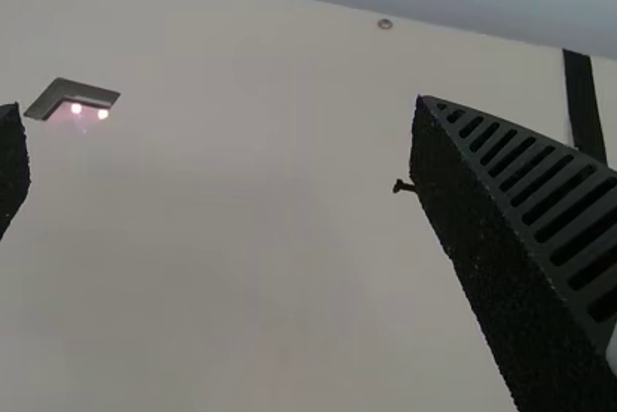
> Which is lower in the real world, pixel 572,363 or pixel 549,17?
pixel 549,17
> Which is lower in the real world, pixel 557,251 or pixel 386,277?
pixel 386,277
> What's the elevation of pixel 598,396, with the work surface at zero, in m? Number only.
0.258
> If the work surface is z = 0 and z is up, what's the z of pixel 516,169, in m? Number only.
0.255
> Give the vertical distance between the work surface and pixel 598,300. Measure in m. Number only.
0.261
